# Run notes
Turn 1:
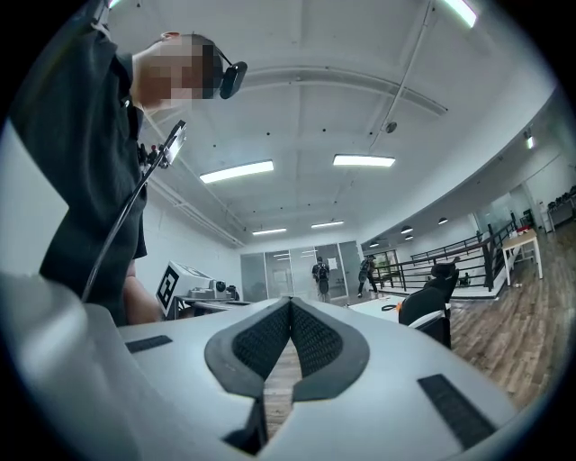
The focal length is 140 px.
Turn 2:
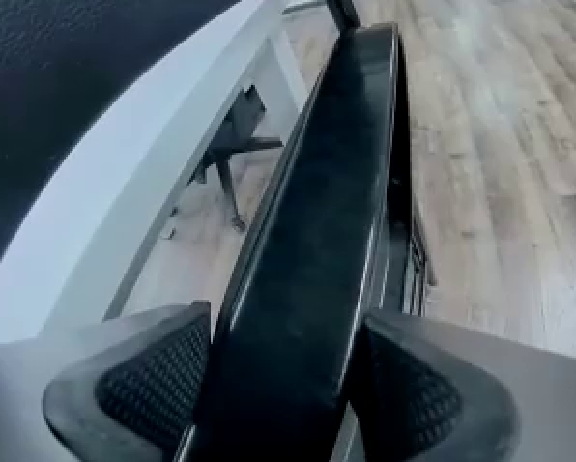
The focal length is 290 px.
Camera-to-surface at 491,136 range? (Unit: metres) Roughly 0.80 meters from the viewpoint.
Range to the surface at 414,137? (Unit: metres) Estimated at 0.94 meters.
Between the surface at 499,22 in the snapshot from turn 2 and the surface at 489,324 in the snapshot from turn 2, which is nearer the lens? The surface at 489,324 in the snapshot from turn 2.
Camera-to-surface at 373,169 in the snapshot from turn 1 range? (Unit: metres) The surface at 373,169 in the snapshot from turn 1 sits about 3.18 meters away.
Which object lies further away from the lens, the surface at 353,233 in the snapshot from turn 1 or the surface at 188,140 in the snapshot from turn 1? Probably the surface at 353,233 in the snapshot from turn 1.
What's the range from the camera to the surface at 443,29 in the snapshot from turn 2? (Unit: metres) Close to 1.04 meters.
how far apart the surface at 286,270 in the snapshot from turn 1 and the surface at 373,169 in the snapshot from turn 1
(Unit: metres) approx 4.66 meters
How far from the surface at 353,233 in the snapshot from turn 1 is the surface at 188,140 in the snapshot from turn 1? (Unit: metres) It comes to 6.33 meters.
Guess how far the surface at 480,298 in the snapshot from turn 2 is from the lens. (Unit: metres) About 0.69 meters.
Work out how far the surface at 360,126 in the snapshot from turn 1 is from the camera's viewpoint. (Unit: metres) Estimated at 2.07 meters.
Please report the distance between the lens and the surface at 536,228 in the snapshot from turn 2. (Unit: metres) About 0.67 meters from the camera.
